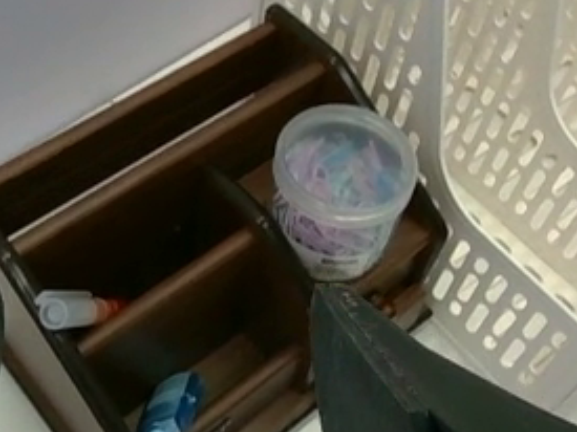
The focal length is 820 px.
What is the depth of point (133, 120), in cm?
36.4
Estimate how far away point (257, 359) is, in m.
0.420
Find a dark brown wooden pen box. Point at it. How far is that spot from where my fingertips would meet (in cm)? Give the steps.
Where the fingertips would meet: pixel (153, 300), depth ≈ 14.9 cm
Dark brown wooden pen box: pixel (135, 208), depth ≈ 35.1 cm
Forward = object depth - fingertip depth = 35.1 - 14.9 = 20.2 cm
Right of the fingertips ≈ -1.6 cm
Down from the fingertips ≈ -1.7 cm
Total distance = √(forward² + right² + down²) = √(20.2² + (-1.6)² + (-1.7)²) = 20.3 cm
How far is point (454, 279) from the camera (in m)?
0.415
